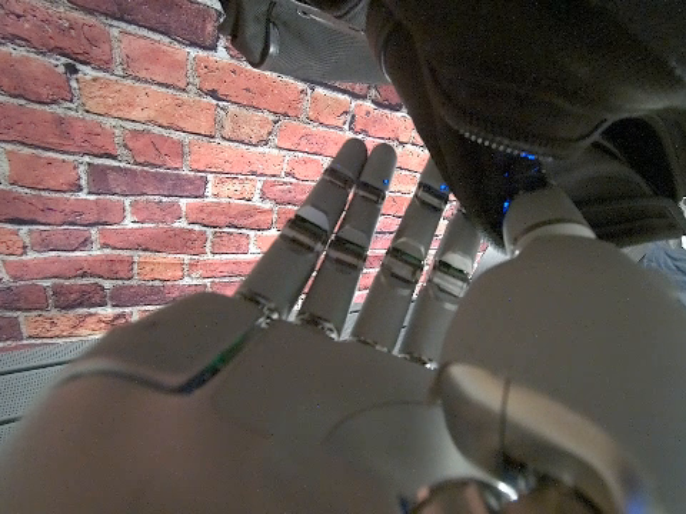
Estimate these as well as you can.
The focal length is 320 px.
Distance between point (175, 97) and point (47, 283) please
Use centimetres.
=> 45.5
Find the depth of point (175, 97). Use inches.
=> 24.5
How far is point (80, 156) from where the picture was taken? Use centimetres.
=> 63.6
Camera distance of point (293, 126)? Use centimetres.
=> 70.8
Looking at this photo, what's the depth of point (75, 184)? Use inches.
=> 25.9
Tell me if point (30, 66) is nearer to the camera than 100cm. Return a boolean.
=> True
